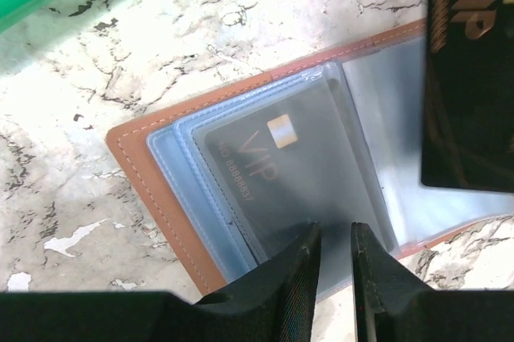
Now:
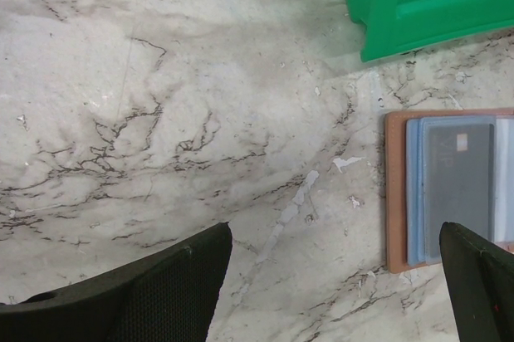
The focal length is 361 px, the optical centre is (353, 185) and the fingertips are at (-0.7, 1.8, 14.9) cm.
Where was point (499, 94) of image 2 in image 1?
[328, 18]
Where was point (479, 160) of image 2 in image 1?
[332, 142]
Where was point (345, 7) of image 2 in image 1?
out of view
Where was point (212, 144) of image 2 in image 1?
out of view
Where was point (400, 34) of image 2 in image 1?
out of view
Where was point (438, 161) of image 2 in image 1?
[246, 179]
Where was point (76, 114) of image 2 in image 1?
out of view
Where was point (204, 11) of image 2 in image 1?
out of view
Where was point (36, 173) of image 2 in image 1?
out of view
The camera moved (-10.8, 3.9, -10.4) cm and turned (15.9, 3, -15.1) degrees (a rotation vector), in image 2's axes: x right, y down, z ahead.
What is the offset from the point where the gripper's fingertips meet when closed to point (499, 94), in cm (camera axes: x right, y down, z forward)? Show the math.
Match in image 1: (328, 18)
Lens distortion: small
With the camera's turn undone = (328, 18) rotated by (-15.9, -3, 15.1) degrees = (340, 124)
Parallax in x = 340 - 499 = -159 px
Pixels from centre = 340 - 353 = -13 px
Depth = (focal length * move right - pixels from centre * move ahead) / parallax = (361 * (-10.8) - (-13) * (-10.4)) / (-159) = (-3898.8 - 135.2) / (-159) = -4034 / (-159) = 25.4 cm
Right of the camera ~ 10.4 cm
Down from the camera ~ -6.5 cm
Offset = (right, down, depth) - fingertips = (10.4, -6.5, 25.4) - (-0.7, 1.8, 14.9) = (11.1, -8.3, 10.5) cm
Would closing now pinch that exact spot? no
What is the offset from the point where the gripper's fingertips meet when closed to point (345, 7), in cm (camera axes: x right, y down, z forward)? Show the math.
Match in image 1: out of view, so can't triangulate
Depth ~ 20.4 cm
Right of the camera = (x - centre x) * depth / focal length = (345 - 353) * 20.4 / 361 = -0.5 cm
Down from the camera = (y - centre y) * depth / focal length = (7 - 185) * 20.4 / 361 = -10.1 cm
Offset = (right, down, depth) - fingertips = (-0.5, -10.1, 20.4) - (-0.7, 1.8, 14.9) = (0.2, -11.9, 5.5) cm
Would closing now pinch that exact spot? no
